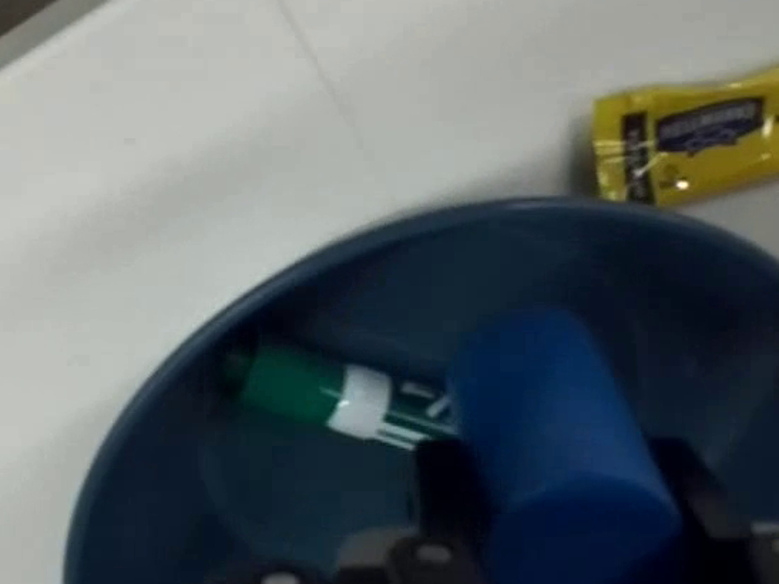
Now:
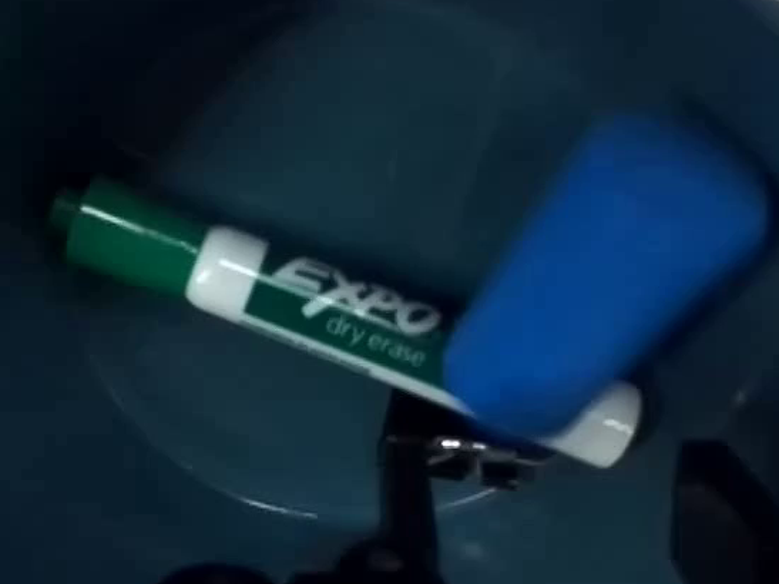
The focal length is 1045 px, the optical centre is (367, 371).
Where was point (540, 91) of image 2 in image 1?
[587, 284]
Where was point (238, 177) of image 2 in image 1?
[358, 334]
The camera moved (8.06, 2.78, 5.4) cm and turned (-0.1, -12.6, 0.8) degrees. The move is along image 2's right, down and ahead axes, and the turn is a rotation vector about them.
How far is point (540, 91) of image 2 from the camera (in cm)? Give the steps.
In image 1: (587, 284)
Lens distortion: small
With the camera's turn undone = (587, 284) rotated by (0.1, 12.6, -0.8) degrees = (842, 271)
Parallax in x = 842 − 540 = 302 px
Pixels from centre = 842 − 367 = 475 px
Depth = (focal length × move right − pixels from centre × move ahead) / parallax = (1045 × 8.06 − 475 × 5.4) / 302 = (8422.7 − 2565) / 302 = 5857.7 / 302 = 19.4 cm
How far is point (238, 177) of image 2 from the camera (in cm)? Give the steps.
In image 1: (358, 334)
Lens distortion: small
With the camera's turn undone = (358, 334) rotated by (0.1, 12.6, -0.8) degrees = (591, 330)
Parallax in x = 591 − 238 = 353 px
Pixels from centre = 591 − 367 = 224 px
Depth = (focal length × move right − pixels from centre × move ahead) / parallax = (1045 × 8.06 − 224 × 5.4) / 353 = (8422.7 − 1209.6) / 353 = 7213.1 / 353 = 20.4 cm
